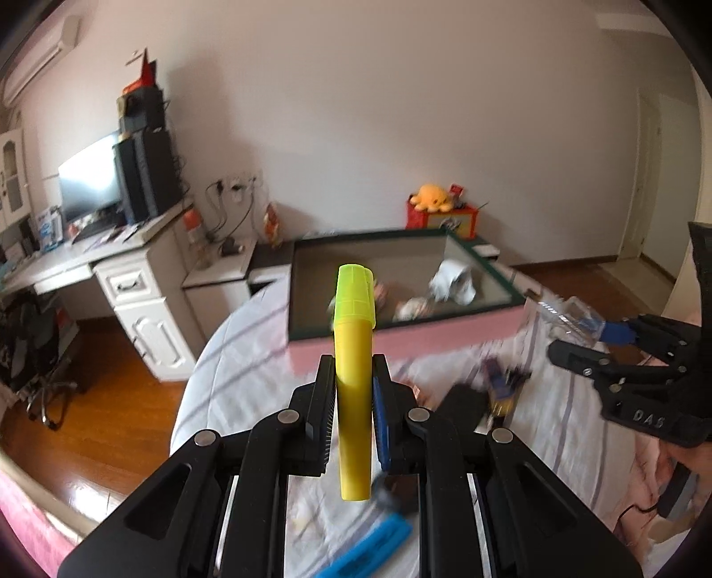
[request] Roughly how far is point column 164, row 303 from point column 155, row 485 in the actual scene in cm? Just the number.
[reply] 104.8
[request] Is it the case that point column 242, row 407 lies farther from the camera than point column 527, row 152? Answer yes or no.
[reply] No.
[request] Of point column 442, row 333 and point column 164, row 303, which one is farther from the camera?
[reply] point column 164, row 303
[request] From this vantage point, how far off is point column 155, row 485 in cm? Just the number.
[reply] 4.0
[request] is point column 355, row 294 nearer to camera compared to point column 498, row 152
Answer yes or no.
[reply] Yes.
